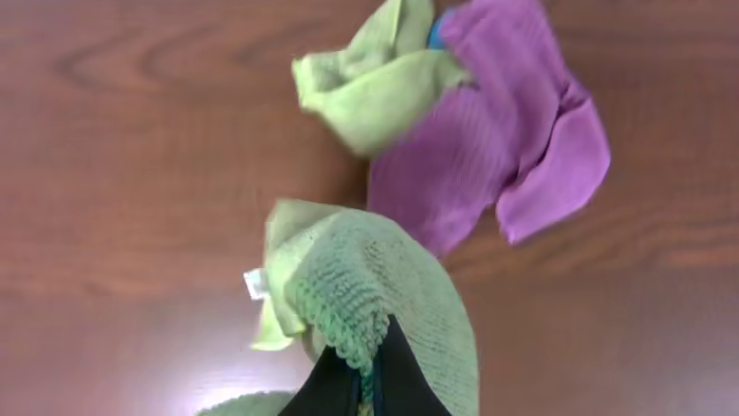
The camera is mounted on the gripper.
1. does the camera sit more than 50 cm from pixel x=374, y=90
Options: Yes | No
No
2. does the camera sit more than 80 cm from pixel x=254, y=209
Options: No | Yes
No
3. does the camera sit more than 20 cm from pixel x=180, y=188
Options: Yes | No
Yes
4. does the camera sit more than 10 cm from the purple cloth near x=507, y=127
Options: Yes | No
Yes
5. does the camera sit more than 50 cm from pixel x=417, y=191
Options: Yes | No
No
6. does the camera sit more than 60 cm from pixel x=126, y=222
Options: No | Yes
No
